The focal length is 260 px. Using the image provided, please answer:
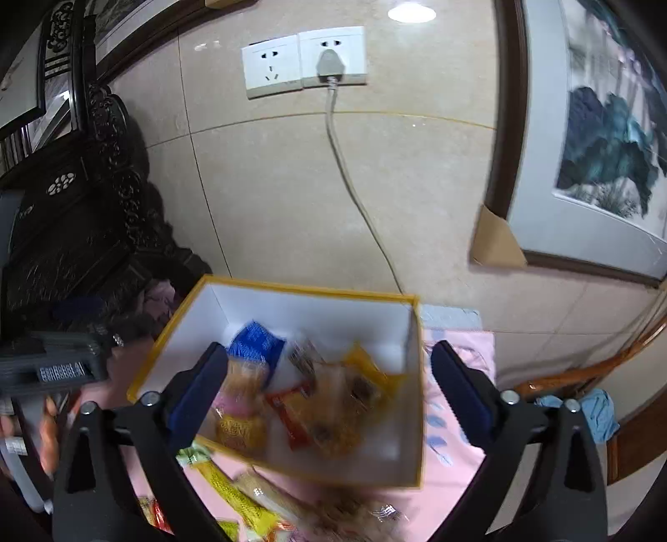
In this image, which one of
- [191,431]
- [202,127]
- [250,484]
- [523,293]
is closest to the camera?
[191,431]

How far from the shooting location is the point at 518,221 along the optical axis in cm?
28.6

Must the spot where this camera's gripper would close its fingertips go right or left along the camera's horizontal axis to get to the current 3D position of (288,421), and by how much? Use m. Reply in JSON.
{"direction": "left", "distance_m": 0.056}

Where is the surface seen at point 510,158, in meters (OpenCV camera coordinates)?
(0.221, -0.142, 0.236)

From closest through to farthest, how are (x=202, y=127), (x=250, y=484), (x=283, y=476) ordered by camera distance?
(x=250, y=484) < (x=283, y=476) < (x=202, y=127)

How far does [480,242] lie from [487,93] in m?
0.218

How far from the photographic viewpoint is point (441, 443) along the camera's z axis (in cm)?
26.1

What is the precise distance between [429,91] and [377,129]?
3.55 inches

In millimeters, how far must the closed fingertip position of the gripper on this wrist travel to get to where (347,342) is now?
280

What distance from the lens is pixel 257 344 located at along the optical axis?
1.198ft

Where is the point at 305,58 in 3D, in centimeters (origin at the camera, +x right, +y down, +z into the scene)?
(-3.2, -27.6, 24.4)

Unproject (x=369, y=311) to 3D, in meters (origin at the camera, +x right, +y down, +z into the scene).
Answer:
(0.052, 0.051, 0.342)

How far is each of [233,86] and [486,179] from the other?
39.3 centimetres

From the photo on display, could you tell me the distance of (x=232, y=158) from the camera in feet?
1.205

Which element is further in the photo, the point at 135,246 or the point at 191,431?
the point at 135,246

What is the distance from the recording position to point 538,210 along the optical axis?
26.6 cm

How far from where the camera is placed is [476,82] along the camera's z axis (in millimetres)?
218

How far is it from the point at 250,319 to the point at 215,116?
13.55 inches

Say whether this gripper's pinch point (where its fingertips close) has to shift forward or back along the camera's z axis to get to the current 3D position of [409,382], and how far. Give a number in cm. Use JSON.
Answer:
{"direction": "forward", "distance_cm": 16.4}

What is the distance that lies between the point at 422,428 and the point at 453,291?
0.308m

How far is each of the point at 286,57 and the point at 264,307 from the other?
366 millimetres

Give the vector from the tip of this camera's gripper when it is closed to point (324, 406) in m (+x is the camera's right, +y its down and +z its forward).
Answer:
(-0.010, 0.127, 0.155)

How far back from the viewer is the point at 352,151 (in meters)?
0.326

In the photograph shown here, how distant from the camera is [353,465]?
0.254 metres

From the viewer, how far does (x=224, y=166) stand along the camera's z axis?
0.379 meters

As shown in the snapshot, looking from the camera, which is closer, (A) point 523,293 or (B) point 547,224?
(B) point 547,224

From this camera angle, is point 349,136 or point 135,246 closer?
point 349,136
